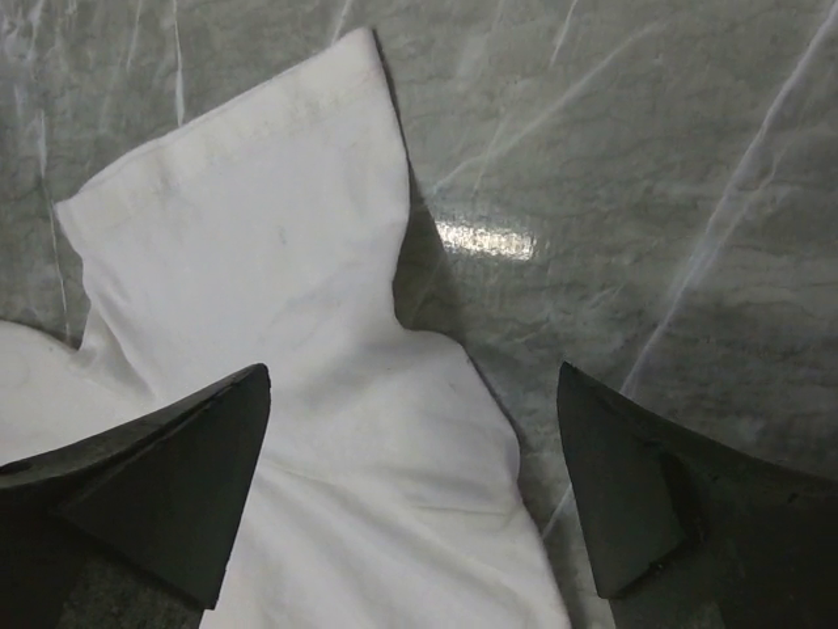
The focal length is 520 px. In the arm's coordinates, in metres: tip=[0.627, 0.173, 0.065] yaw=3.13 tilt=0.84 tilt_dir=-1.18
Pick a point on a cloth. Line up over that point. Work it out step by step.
Cloth: at (237, 243)
Where the gripper would land: (460, 352)
Gap right in the picture ≈ -0.100 m
Gap up in the picture ≈ 0.040 m
Picture right, in the arm's axes = (cos(yaw), sin(yaw)) = (cos(3.13), sin(3.13)) = (-1.000, 0.012)
Picture up, in the arm's axes = (-sin(yaw), cos(yaw)) = (-0.012, -1.000)
Move = gap right × picture right + gap up × picture up = -0.100 × (-1.000, 0.012) + 0.040 × (-0.012, -1.000) = (0.100, -0.041) m
Goal = tip + move = (0.627, 0.173) + (0.100, -0.041) = (0.727, 0.132) m
Length of the move = √(0.100² + (-0.041)²) = 0.108 m
Lined up to begin with (within 0.02 m)? 0.108 ≥ 0.02, so no
